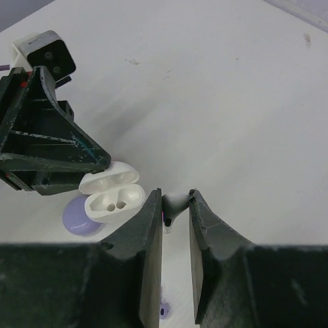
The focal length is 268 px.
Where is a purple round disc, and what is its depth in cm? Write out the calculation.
Location: (76, 217)
Endpoints: (69, 201), (89, 235)
Apparent size = sqrt((89 - 69)**2 + (235 - 201)**2) = 39 px
Physical size ~ 4.9 cm
Distance from the camera = focal length * physical size / apparent size = 268 * 4.9 / 39 = 33.7 cm
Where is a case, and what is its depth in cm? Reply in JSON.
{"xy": [110, 193], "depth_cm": 20.1}
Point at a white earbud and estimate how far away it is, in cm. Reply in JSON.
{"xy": [175, 204], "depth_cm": 13.8}
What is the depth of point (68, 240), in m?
0.328
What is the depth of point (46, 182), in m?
0.227
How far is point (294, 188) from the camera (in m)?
0.333
